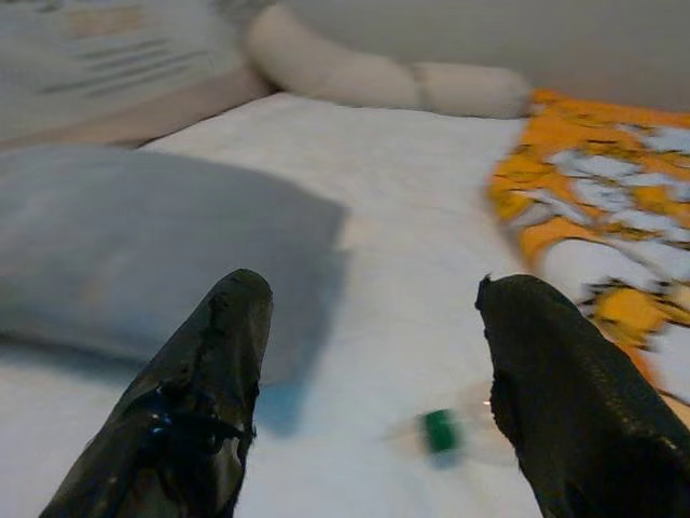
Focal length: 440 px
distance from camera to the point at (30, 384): 36cm.
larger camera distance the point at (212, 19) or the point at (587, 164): The point at (212, 19).
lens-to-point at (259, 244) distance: 35cm.
